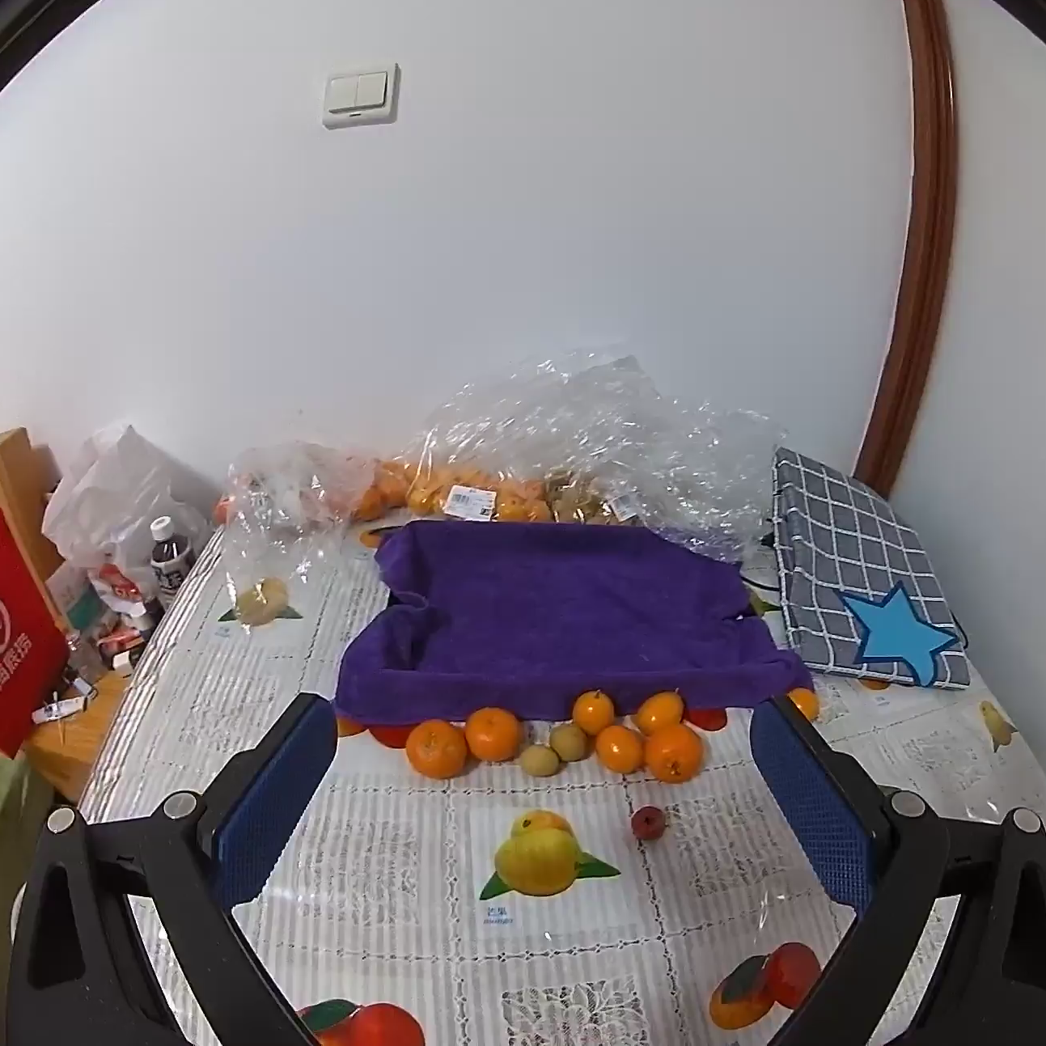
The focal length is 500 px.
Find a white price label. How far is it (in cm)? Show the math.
Location: (470, 503)
Edges: (446, 499), (494, 508)
Size in the image = √((494 − 446)² + (508 − 499)²) = 49 px
Physical size ≈ 5.8 cm
Depth = focal length × physical size / size in the image = 500 × 5.8 / 49 = 59.2 cm
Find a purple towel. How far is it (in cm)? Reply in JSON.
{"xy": [519, 616], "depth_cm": 45.0}
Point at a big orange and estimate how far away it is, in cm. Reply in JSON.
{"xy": [434, 748], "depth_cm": 30.4}
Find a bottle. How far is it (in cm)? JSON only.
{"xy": [173, 554], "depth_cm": 47.1}
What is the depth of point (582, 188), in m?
0.474
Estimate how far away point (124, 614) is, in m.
0.517
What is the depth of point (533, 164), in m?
0.451
